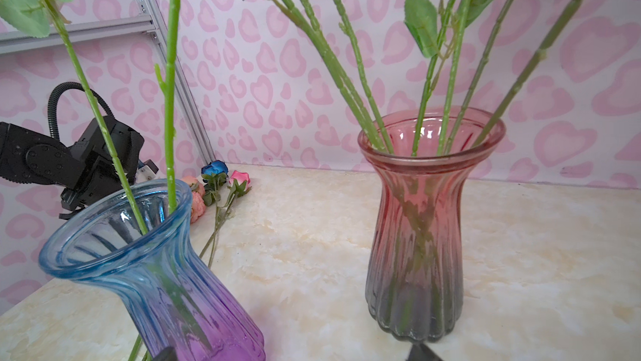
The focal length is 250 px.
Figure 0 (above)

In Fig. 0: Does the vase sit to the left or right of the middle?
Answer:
left
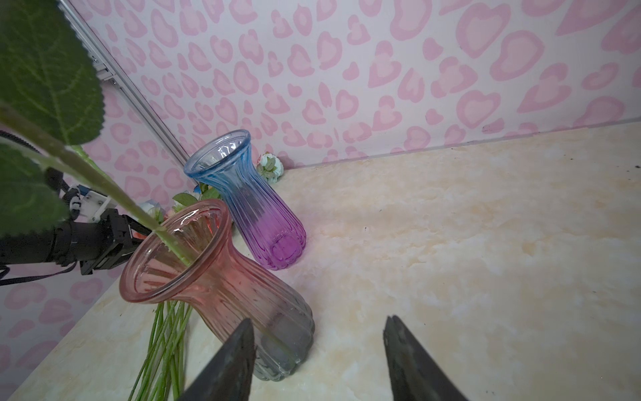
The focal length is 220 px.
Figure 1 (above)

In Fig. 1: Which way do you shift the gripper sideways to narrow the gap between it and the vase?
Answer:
left
